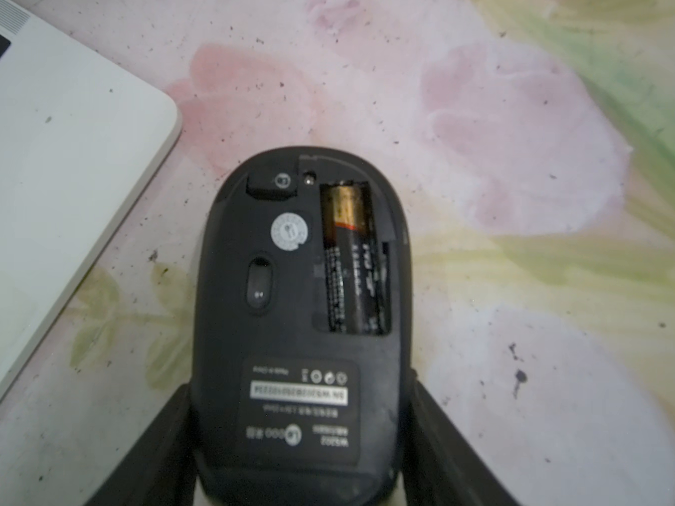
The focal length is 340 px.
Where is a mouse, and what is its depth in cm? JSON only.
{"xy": [282, 333], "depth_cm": 8.4}
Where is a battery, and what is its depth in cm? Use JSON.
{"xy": [348, 262], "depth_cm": 9.2}
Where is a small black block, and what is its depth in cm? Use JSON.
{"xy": [272, 181], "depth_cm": 9.9}
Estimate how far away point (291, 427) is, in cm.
7.7
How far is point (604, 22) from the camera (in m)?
0.129
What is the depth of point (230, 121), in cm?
13.8
